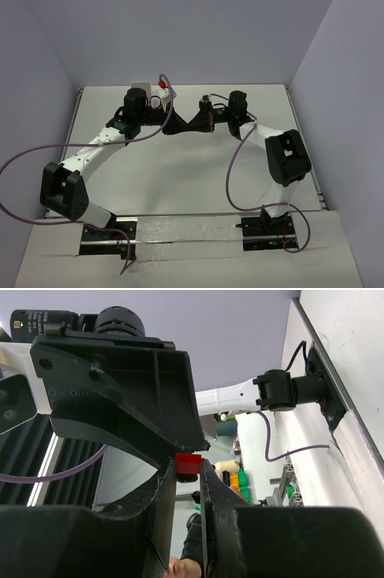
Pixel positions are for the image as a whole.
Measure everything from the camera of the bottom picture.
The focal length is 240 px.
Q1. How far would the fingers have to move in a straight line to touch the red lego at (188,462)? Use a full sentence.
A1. Measured from the fingertips, the red lego at (188,462) is 1.0 cm away.

